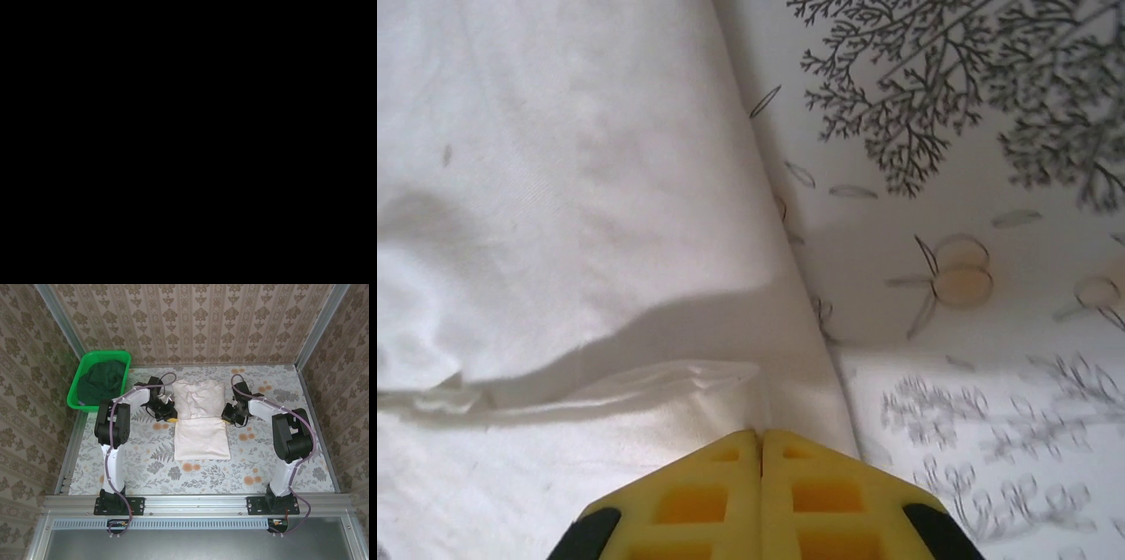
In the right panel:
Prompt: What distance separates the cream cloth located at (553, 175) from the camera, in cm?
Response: The camera is 12.0 cm from the cream cloth located at (553, 175).

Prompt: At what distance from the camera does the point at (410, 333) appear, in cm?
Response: Somewhere near 15.4 cm.

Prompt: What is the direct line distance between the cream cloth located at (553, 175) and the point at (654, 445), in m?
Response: Somewhere around 0.078 m.

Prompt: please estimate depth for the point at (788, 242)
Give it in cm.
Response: I'd estimate 10.5 cm.

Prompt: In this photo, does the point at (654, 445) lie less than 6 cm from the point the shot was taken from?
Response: no

